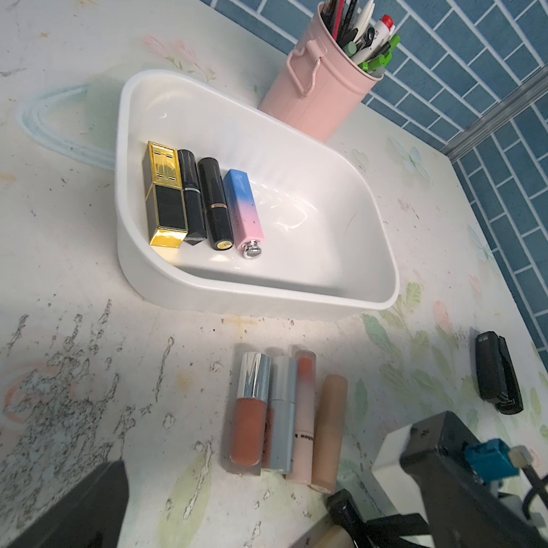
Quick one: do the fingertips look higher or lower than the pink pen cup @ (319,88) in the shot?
The fingertips are lower in the shot.
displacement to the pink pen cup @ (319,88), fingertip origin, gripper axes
4.8 centimetres to the right, 10.9 centimetres up and 31.7 centimetres forward to get there.
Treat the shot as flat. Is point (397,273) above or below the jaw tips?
In the shot, point (397,273) is above the jaw tips.
